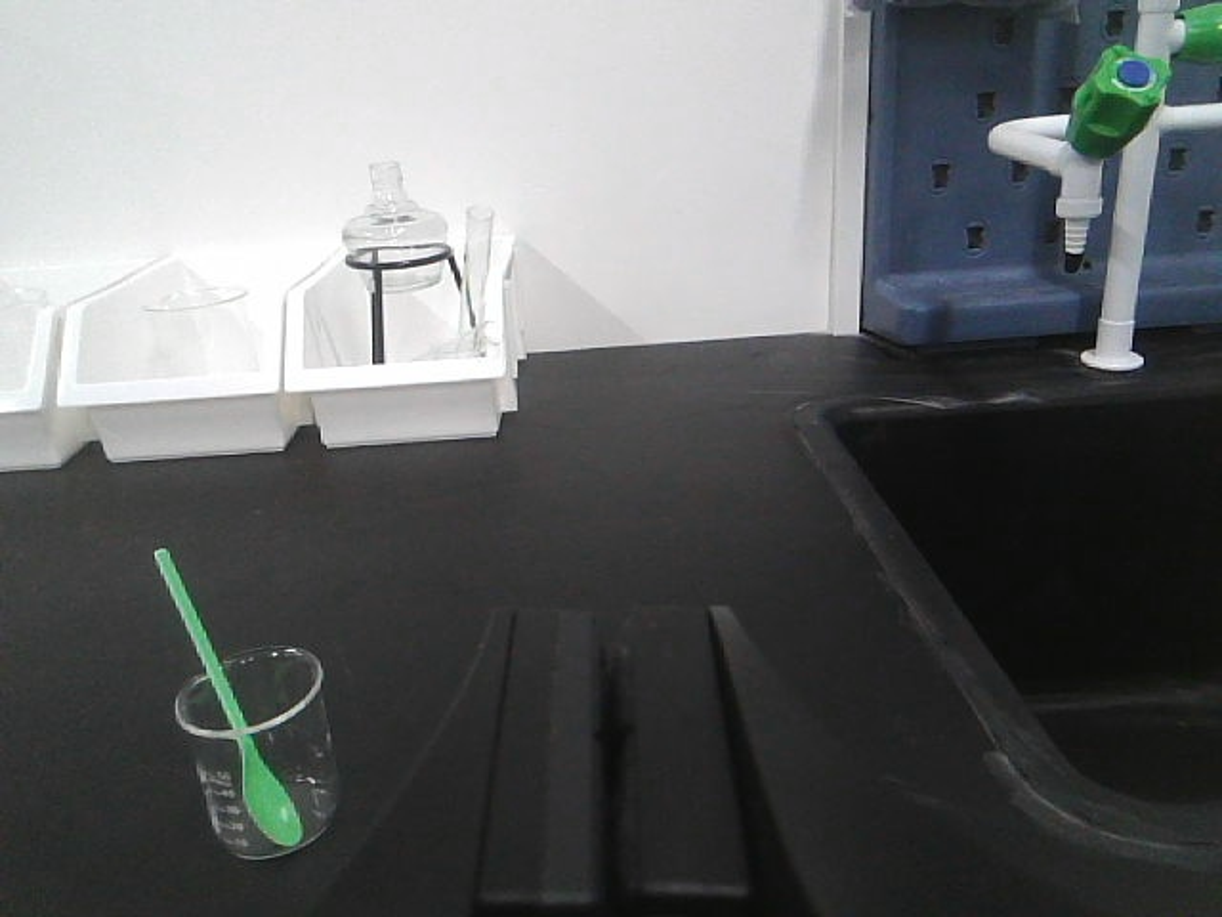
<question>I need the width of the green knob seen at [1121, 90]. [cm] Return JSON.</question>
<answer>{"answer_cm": 3.7}</answer>
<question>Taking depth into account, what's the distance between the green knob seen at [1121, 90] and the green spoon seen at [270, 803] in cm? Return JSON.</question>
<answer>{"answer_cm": 50.8}</answer>
